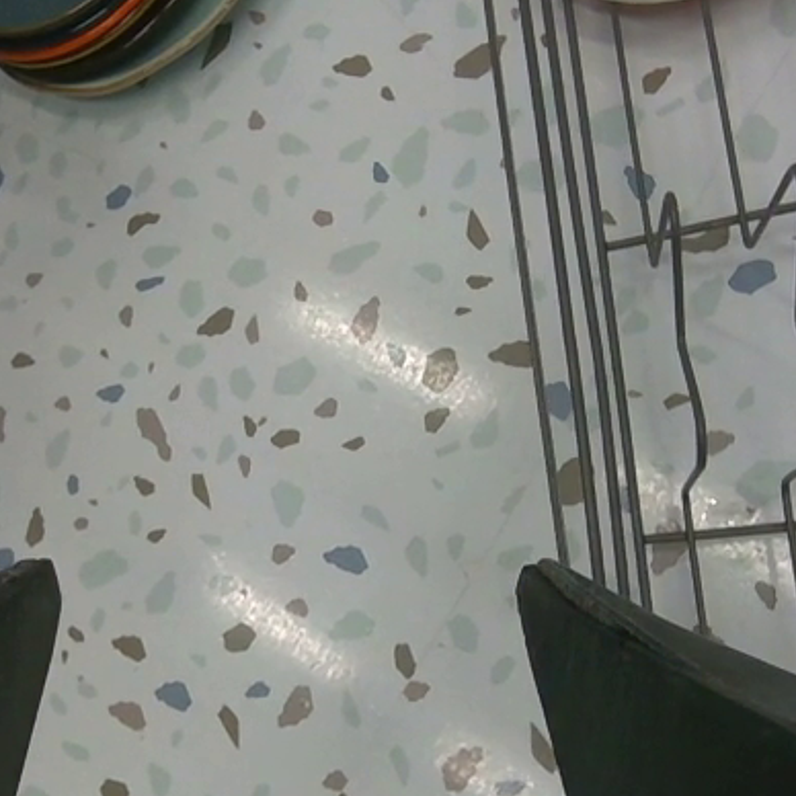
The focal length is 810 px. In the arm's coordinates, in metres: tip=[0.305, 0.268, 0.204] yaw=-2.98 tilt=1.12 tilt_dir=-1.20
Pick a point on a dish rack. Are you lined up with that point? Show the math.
Dish rack: pixel (719, 197)
Spot straight below the gripper: (476, 614)
Offset right in the image ≈ 0.101 m
Offset up in the image ≈ 0.153 m
Image right, in the arm's axes = (cos(yaw), sin(yaw)) = (cos(-2.98), sin(-2.98)) = (-0.987, -0.161)
Image up, in the arm's axes = (-sin(yaw), cos(yaw)) = (0.161, -0.987)
Move = offset right × image right + offset up × image up = 0.101 × (-0.987, -0.161) + 0.153 × (0.161, -0.987) = (-0.075, -0.167) m
Target = tip + move = (0.305, 0.268) + (-0.075, -0.167) = (0.230, 0.101) m
Distance to move = √((-0.075)² + (-0.167)²) = 0.183 m
Lined up (within 0.02 m)? 0.183 ≥ 0.02, so no
